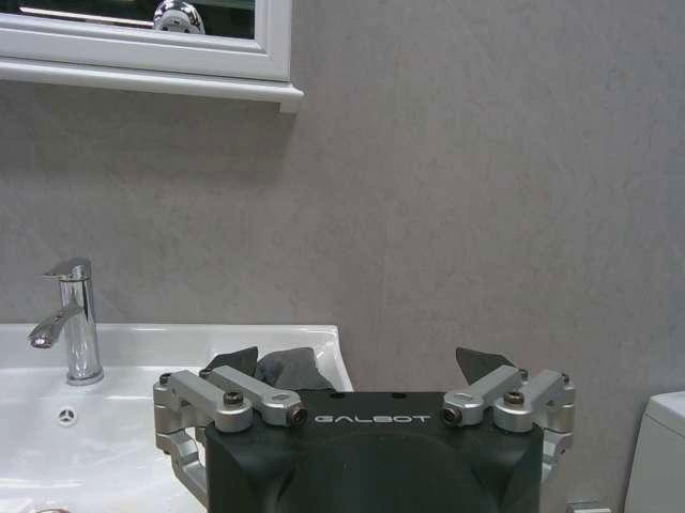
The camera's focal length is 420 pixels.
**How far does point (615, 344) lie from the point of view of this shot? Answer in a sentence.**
The estimated depth of point (615, 344) from the camera is 0.85 metres.

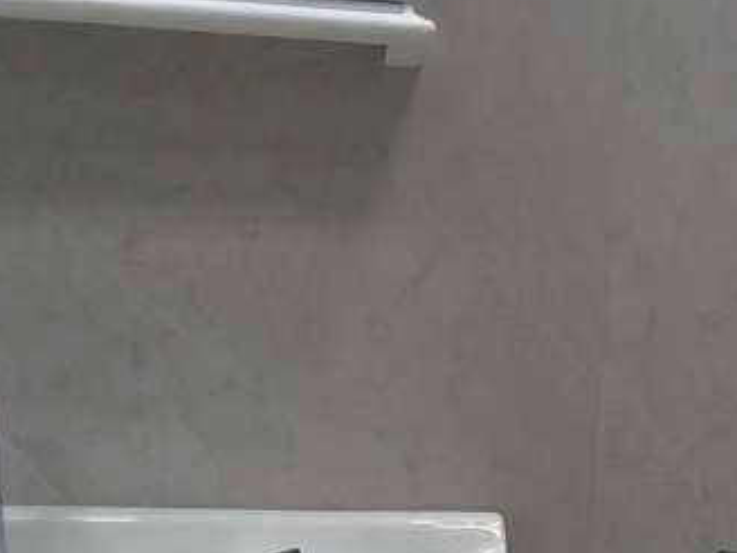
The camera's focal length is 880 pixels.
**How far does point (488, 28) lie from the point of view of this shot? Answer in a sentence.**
The estimated depth of point (488, 28) from the camera is 0.70 metres.

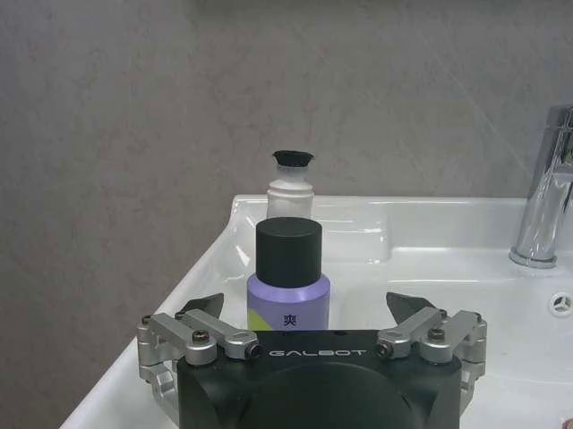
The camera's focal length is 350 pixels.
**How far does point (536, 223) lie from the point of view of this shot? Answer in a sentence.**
The estimated depth of point (536, 223) from the camera is 0.42 metres.

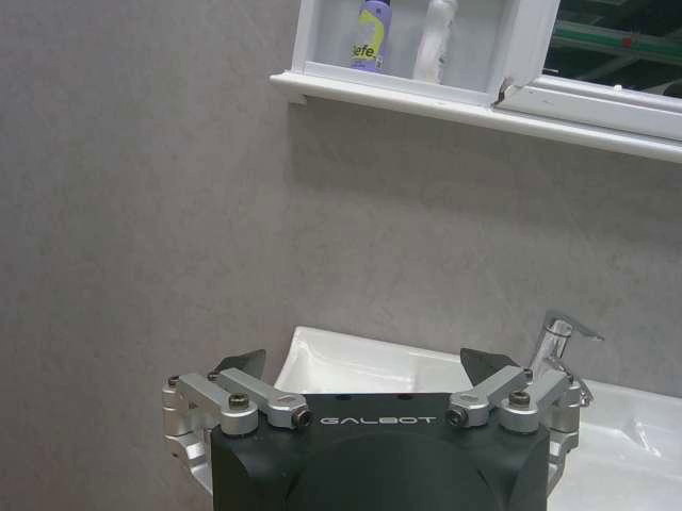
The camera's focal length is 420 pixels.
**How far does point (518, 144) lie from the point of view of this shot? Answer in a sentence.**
The estimated depth of point (518, 144) from the camera is 0.66 metres.

